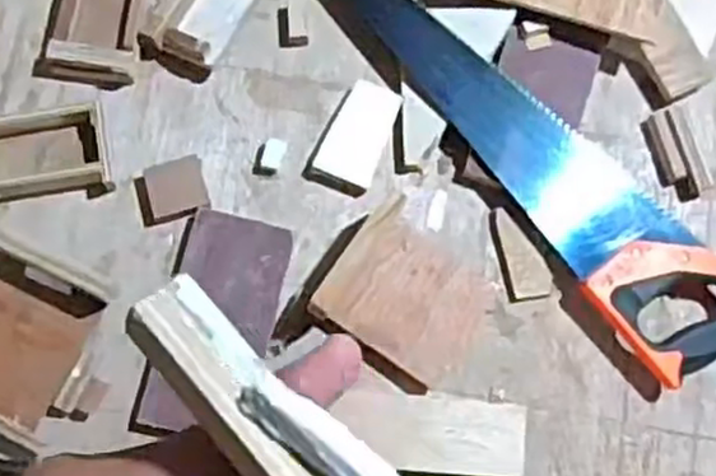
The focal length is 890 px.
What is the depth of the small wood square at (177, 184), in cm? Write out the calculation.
Edge pixels: (138, 200), (205, 180)
Real size ≈ 6.2 cm
Size in the image = sqrt((205 - 138)^2 + (200 - 180)^2) = 70 px
Distance from the camera = focal length * real size / size in the image = 890 * 6.2 / 70 = 78.8 cm
